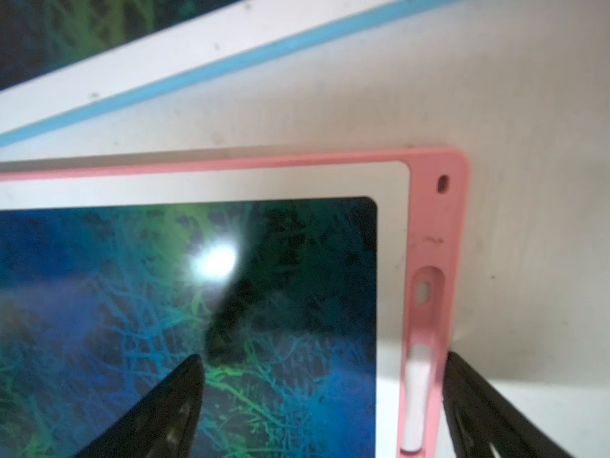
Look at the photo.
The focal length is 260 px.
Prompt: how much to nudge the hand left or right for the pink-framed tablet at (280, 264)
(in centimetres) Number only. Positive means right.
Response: -1.1

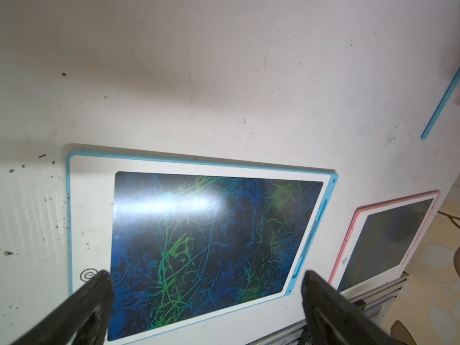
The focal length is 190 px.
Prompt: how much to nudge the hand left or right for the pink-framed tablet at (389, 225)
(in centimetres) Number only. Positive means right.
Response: +34.8

